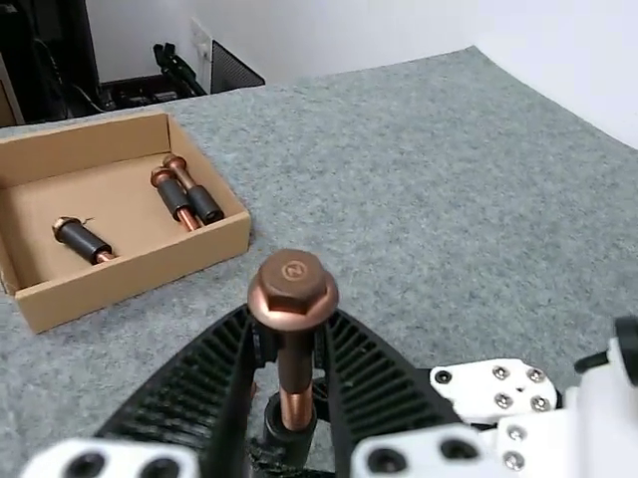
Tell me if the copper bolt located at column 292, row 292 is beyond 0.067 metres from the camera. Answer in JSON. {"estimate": true}
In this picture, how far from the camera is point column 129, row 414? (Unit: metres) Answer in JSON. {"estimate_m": 0.086}
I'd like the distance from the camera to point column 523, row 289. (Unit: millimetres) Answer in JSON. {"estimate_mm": 350}
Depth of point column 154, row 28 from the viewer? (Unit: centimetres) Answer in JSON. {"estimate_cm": 149.5}
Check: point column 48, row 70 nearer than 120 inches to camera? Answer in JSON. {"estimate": true}
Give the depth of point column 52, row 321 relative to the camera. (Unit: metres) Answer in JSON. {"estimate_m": 0.289}
